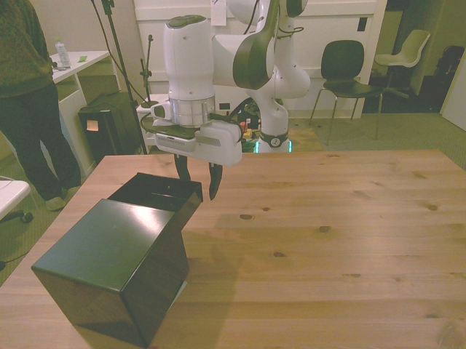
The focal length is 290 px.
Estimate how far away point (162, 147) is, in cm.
61.0
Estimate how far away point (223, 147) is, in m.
0.525
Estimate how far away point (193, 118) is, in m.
0.511
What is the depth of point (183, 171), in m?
0.624
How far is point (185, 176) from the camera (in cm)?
63.5
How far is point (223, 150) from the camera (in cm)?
52.8
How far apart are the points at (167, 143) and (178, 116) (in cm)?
9.8
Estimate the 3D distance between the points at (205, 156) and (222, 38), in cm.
22.3
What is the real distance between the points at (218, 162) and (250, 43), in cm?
21.9
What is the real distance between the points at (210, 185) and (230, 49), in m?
0.265
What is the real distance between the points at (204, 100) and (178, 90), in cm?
4.8
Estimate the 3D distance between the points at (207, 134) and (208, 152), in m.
0.035
